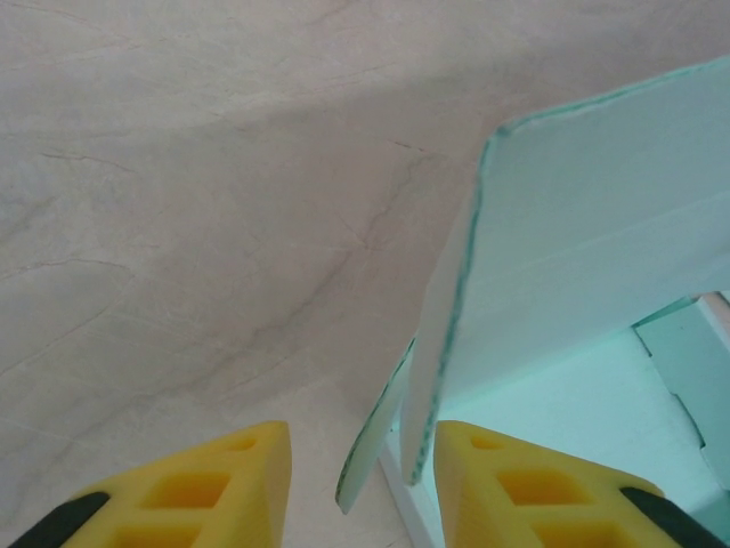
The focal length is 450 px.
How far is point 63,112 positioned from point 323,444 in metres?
0.227

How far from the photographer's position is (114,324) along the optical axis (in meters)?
0.207

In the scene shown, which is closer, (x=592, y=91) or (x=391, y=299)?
(x=391, y=299)

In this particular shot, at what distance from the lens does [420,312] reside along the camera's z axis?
0.732 ft

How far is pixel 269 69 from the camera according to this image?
0.883ft

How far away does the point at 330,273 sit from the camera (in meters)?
0.226

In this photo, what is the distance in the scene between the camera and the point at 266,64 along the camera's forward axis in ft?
0.886

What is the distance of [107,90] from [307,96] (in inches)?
4.47

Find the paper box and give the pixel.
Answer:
(593, 251)

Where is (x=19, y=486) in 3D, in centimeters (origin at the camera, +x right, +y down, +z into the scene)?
(-13.8, 8.6, 18.1)

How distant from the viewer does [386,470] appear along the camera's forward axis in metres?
0.196

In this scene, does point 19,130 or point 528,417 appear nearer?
point 528,417

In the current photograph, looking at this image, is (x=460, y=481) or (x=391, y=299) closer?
(x=460, y=481)

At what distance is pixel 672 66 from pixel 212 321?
33.8cm

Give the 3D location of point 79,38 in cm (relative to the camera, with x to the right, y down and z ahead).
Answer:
(-16.7, -14.2, 26.5)

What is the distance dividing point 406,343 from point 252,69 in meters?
0.186

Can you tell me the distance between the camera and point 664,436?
210mm

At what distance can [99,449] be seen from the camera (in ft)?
0.619
